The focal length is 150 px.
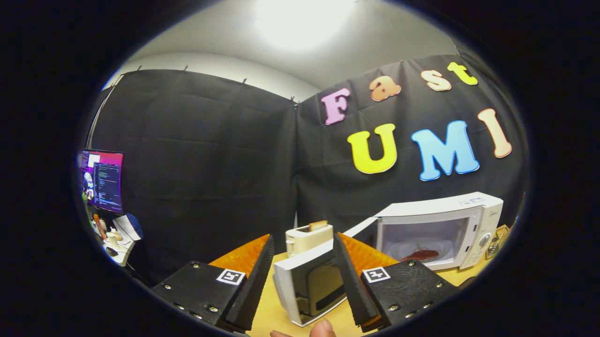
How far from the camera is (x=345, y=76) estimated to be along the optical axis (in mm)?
1978

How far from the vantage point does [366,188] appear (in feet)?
2.75

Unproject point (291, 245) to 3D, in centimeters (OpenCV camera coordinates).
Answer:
(-5.5, 33.3, 55.9)

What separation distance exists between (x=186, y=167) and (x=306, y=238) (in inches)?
29.94

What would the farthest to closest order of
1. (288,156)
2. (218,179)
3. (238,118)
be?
(288,156)
(238,118)
(218,179)

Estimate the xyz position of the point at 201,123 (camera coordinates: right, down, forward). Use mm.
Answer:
(-657, -369, 764)

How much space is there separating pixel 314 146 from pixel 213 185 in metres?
0.78

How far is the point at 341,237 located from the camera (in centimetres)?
13.6

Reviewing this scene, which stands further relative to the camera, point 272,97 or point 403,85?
point 272,97

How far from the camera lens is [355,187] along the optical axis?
88.9 centimetres

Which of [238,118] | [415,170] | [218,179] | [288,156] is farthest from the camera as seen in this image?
[288,156]

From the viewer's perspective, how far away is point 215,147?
821 mm

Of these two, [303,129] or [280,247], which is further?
[303,129]

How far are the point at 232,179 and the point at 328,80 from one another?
2.44m

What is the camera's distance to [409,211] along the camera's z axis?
15.10 inches

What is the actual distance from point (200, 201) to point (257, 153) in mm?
533

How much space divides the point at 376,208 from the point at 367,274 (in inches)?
31.89

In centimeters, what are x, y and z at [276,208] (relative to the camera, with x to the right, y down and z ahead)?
(-20.1, 27.1, 102.5)

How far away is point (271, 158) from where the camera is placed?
108.5 cm

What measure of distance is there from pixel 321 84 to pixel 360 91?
1.75 metres

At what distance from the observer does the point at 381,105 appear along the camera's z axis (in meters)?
0.83

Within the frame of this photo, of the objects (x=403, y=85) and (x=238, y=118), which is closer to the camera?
(x=403, y=85)

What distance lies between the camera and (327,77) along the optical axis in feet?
6.86
